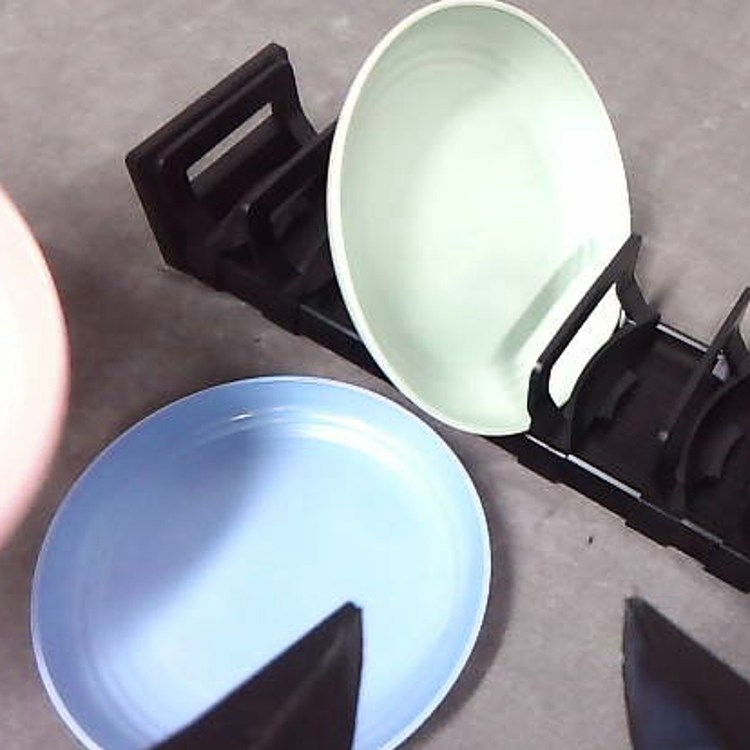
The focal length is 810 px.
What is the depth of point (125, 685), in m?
0.351
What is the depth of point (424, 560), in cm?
39.3
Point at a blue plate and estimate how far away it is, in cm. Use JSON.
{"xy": [265, 502], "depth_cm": 40.3}
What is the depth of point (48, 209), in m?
0.500
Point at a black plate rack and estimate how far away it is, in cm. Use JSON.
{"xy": [749, 444], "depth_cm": 43.3}
